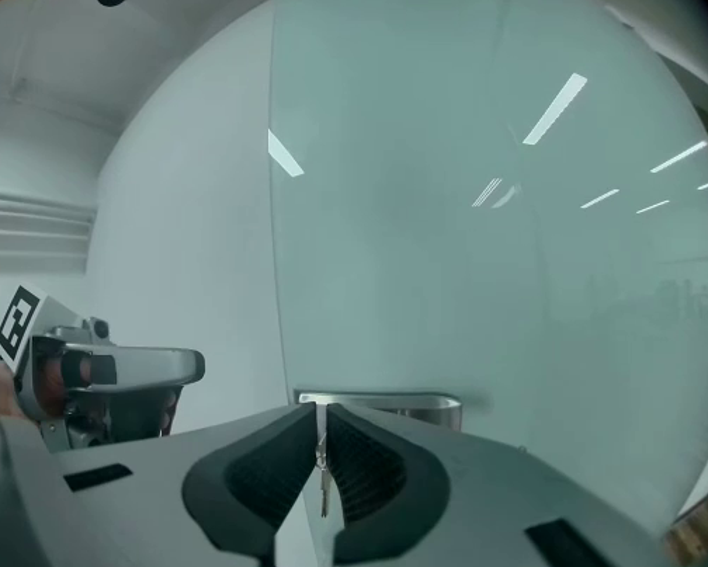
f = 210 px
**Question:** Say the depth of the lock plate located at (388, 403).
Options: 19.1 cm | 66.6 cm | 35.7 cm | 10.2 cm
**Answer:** 19.1 cm

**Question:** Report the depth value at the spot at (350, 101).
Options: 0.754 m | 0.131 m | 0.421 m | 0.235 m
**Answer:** 0.235 m

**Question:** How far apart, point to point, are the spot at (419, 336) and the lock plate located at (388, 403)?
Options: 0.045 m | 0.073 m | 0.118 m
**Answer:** 0.073 m

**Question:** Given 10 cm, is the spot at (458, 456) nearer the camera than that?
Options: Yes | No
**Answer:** Yes

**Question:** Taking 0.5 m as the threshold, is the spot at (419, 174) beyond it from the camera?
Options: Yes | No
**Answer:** No

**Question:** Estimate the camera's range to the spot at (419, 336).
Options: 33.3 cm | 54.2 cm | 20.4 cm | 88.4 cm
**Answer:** 20.4 cm

